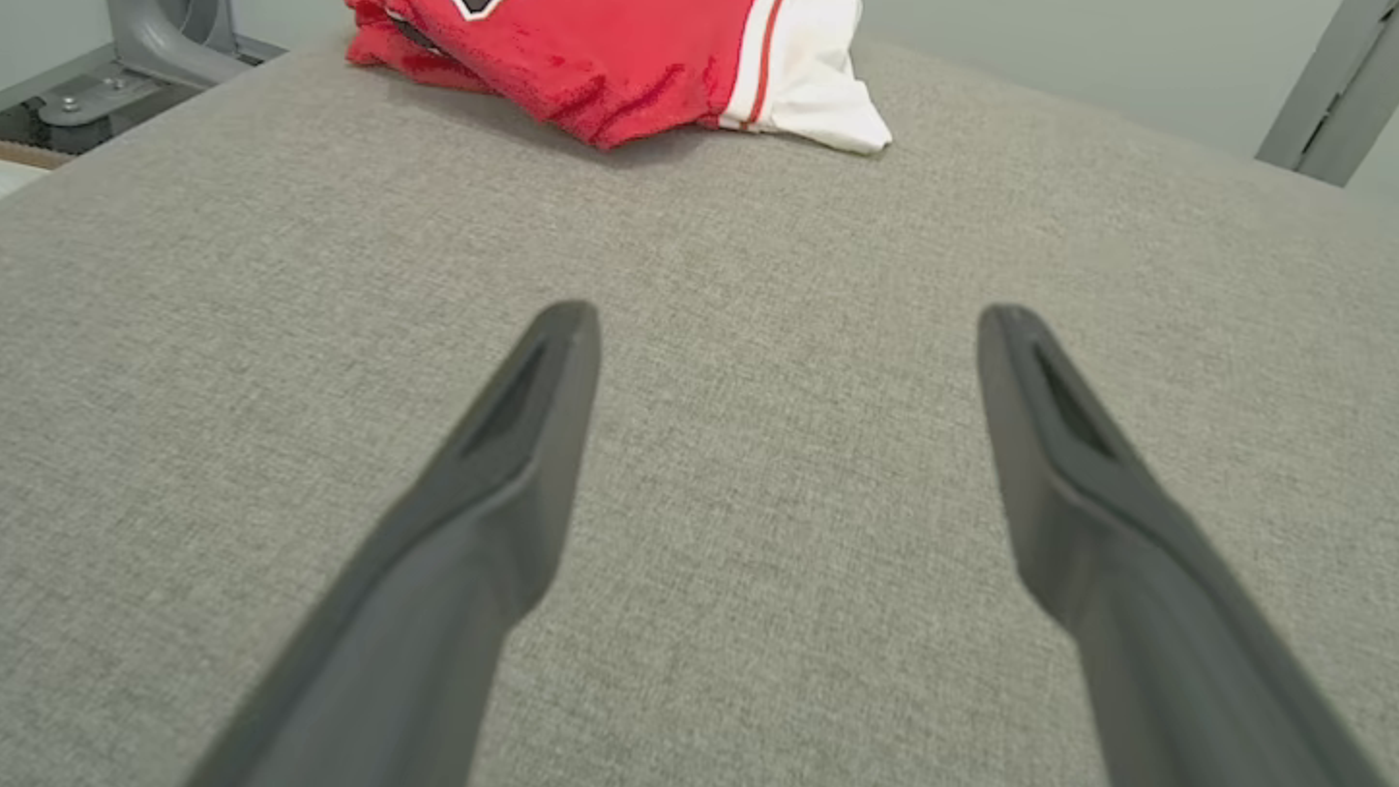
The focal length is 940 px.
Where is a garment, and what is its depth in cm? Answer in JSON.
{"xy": [633, 22], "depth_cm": 34.7}
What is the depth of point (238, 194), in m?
0.29
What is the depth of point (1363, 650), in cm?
22.3
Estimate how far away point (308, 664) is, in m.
0.06
